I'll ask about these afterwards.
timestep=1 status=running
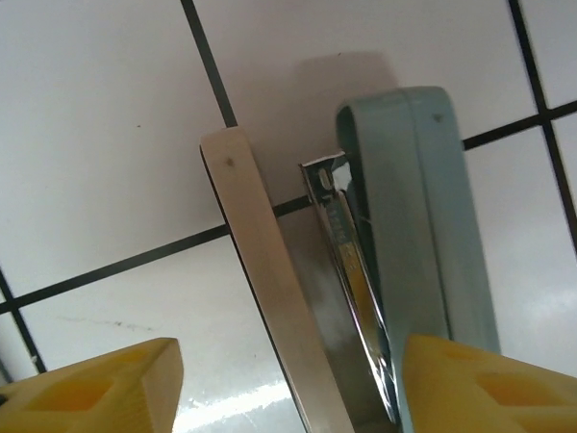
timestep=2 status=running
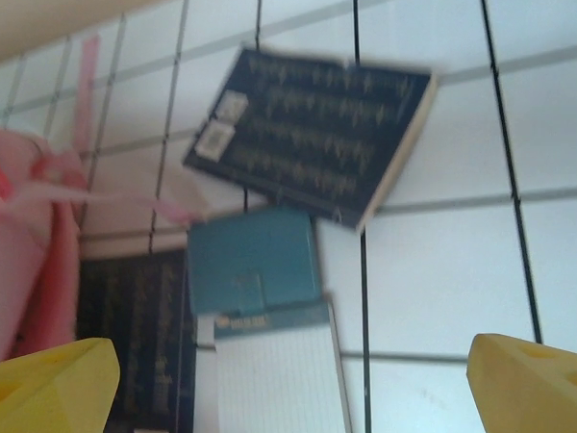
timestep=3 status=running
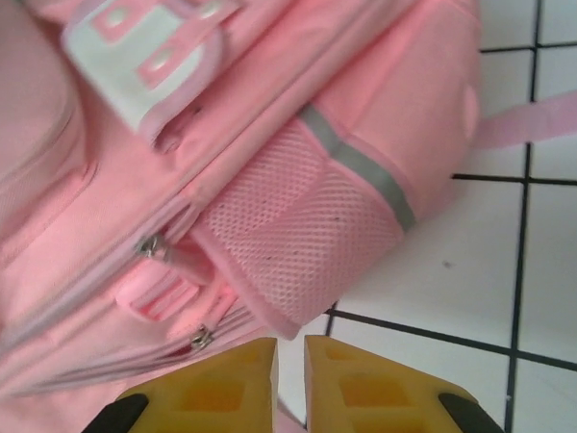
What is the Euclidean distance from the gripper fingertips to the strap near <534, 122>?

~230 mm

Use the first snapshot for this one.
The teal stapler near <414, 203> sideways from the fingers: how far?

31 mm to the right

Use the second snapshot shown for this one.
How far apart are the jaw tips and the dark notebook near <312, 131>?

~230 mm

